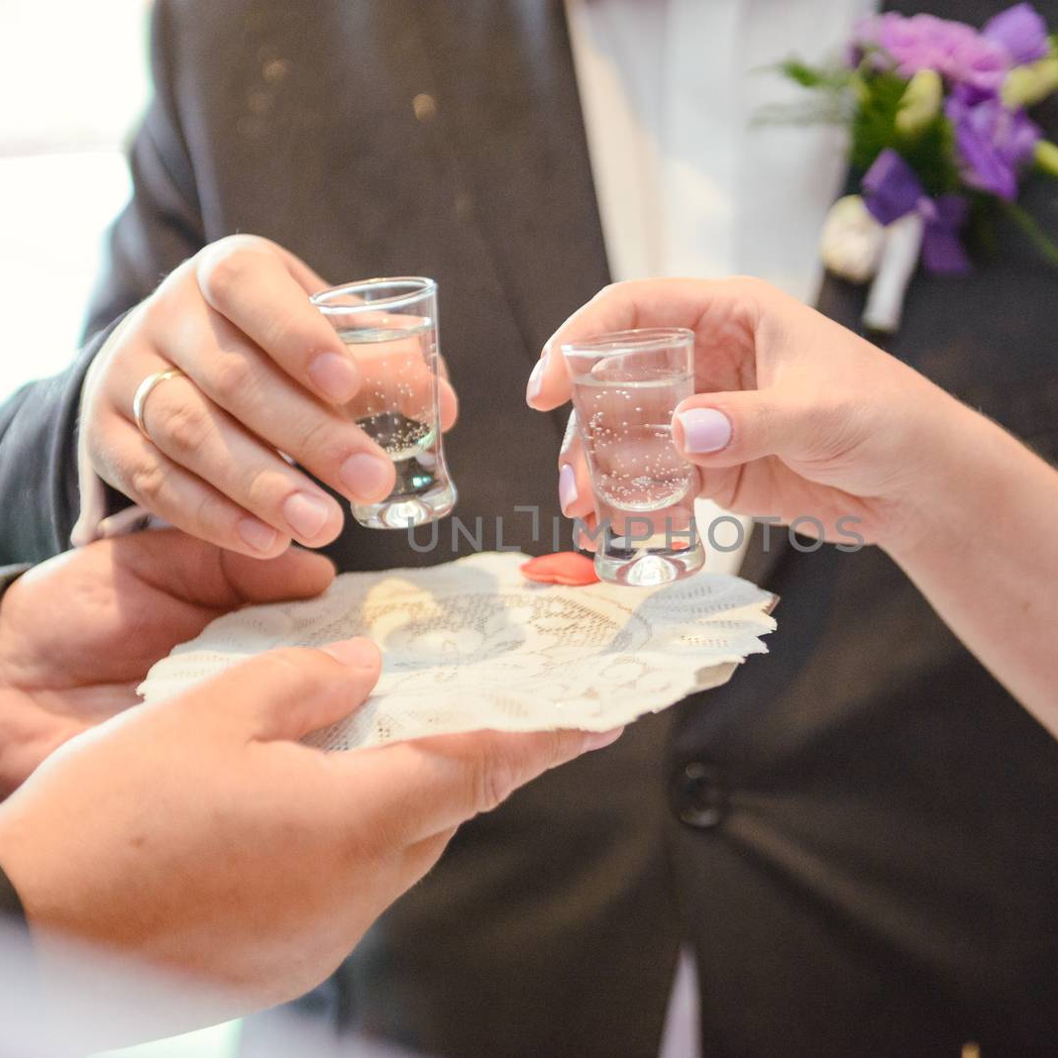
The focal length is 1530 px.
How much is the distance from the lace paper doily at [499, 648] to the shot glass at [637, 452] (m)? 0.076 m
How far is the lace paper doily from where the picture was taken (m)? 0.455 m
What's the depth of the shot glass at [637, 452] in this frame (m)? 0.426 m
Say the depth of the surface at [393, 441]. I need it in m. 0.460 m
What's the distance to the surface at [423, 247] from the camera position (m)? 0.509 m
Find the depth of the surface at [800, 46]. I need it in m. 0.494 m
